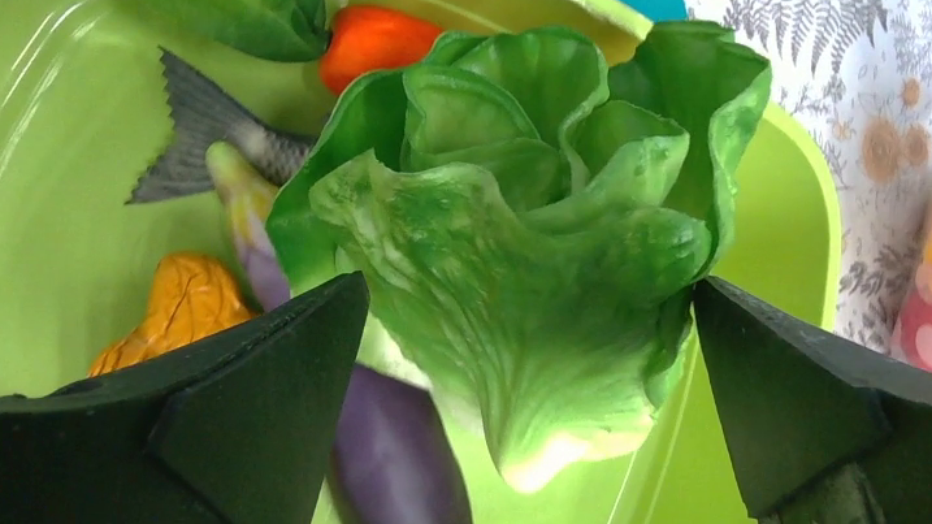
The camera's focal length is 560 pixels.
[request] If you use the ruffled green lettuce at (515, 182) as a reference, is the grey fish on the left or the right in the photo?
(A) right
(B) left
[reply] (B) left
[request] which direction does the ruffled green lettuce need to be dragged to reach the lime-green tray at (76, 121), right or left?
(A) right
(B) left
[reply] (B) left
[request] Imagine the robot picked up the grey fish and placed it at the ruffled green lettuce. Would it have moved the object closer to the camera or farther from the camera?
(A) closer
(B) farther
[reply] (A) closer
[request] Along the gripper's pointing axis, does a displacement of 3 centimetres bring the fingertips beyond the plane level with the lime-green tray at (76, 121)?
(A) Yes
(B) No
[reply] (B) No
